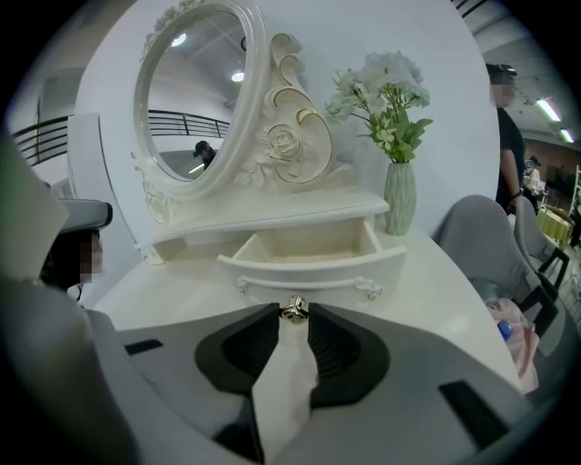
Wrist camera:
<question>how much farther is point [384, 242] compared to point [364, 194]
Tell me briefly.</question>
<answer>0.05 m farther.</answer>
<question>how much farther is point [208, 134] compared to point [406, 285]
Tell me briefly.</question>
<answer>0.13 m farther.</answer>
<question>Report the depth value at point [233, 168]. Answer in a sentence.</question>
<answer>The depth is 0.26 m.</answer>
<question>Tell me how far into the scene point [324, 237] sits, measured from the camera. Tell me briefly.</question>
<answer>0.19 m, roughly.</answer>
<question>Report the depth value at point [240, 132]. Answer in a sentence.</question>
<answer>It's roughly 0.22 m from the lens.</answer>
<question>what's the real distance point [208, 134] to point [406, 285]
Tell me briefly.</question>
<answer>Roughly 0.50 m in a straight line.</answer>
